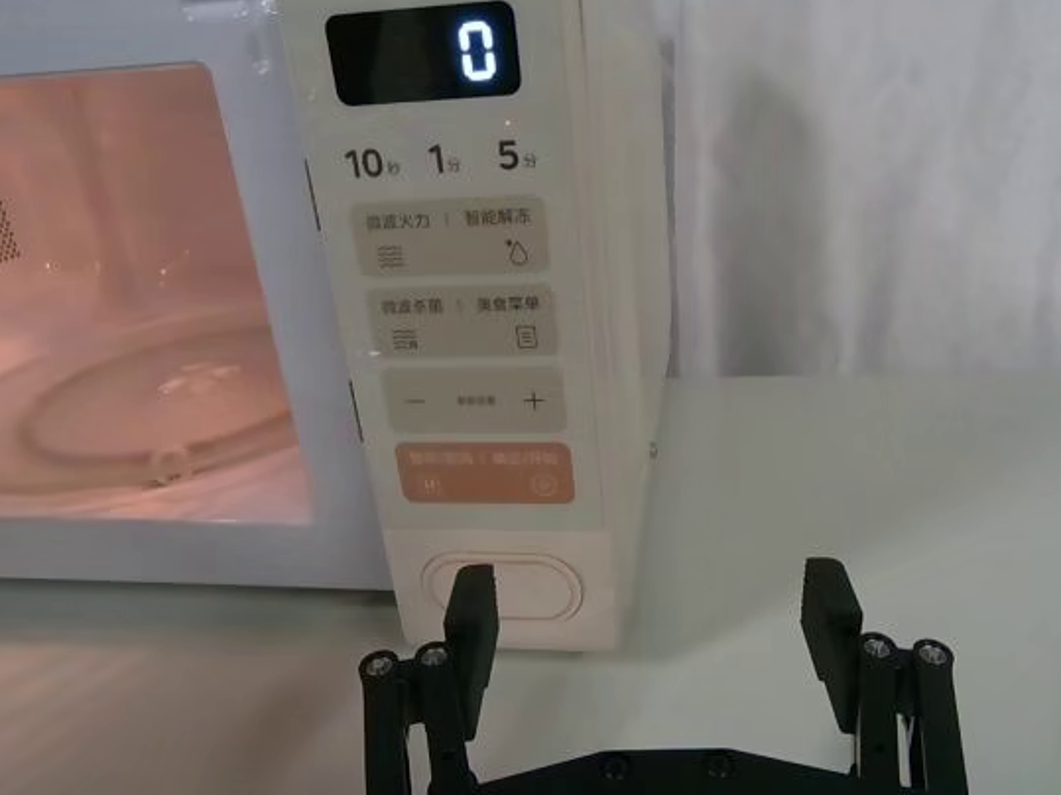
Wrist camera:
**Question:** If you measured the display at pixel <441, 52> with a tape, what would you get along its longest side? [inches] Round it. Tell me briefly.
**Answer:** About 2 in.

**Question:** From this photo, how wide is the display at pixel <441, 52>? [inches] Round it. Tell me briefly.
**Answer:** About 1 in across.

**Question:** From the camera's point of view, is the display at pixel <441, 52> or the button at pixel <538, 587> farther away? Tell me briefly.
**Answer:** The button, it's more distant.

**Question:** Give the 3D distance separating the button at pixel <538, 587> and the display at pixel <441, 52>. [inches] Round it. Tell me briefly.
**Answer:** My estimate is 7 in.

